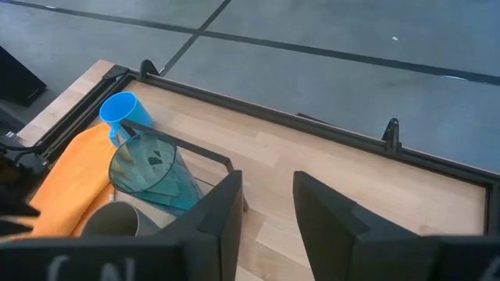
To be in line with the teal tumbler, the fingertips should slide fifteen centimetres to the left.
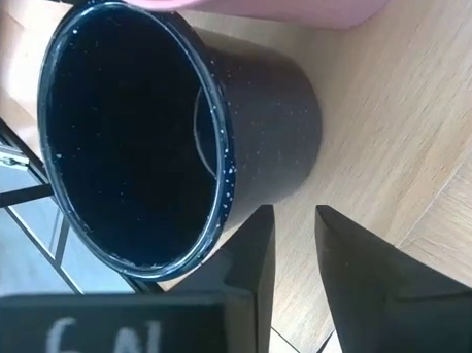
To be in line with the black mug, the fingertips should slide six centimetres to the left.
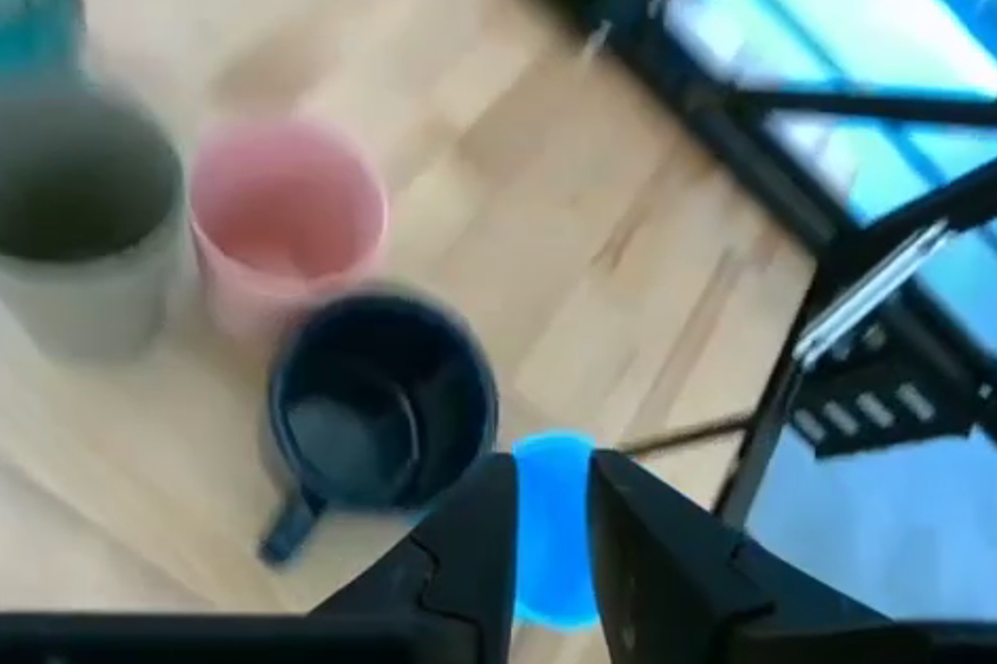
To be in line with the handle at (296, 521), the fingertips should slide ten centimetres to the left.
